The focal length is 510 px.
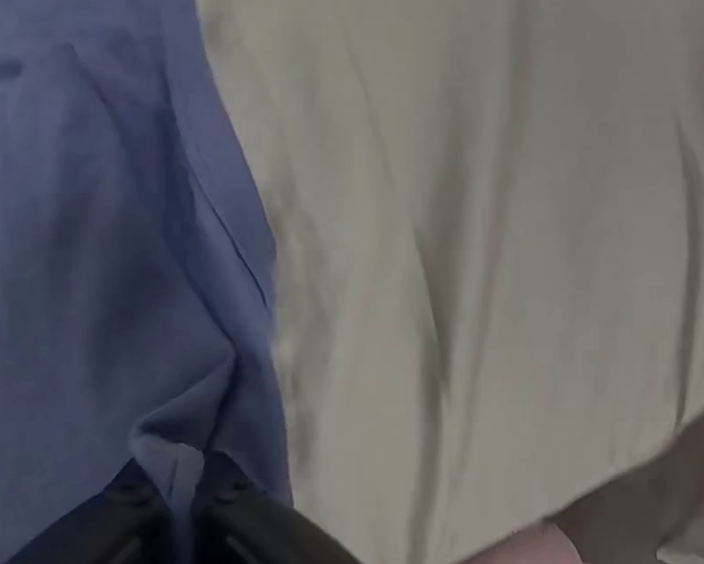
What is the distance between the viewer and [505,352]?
15.9cm

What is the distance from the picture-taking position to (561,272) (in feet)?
0.546

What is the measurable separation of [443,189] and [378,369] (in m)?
0.063

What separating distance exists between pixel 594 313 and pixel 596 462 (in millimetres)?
47

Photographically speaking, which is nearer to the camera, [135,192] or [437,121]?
[135,192]

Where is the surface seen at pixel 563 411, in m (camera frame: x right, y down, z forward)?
(0.070, 0.040, 0.156)

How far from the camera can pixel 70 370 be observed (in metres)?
0.137

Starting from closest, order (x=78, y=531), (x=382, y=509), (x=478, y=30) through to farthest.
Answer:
(x=78, y=531)
(x=382, y=509)
(x=478, y=30)

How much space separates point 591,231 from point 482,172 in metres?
0.044

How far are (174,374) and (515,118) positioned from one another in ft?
0.484

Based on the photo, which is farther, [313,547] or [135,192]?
[135,192]

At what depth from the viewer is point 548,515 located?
0.154 meters

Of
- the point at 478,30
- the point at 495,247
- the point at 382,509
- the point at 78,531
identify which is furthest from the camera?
the point at 478,30

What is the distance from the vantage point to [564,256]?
168 mm

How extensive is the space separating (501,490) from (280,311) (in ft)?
0.295

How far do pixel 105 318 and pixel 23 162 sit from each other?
2.69 inches

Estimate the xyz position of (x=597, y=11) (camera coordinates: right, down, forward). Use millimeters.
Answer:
(121, -114, 199)

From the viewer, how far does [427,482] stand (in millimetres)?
148

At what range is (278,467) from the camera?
0.481 ft

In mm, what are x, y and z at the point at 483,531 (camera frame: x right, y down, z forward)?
(45, 75, 147)

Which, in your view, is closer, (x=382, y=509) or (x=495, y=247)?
(x=382, y=509)

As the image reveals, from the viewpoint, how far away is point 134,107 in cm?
16.6

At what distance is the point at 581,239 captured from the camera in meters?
0.170
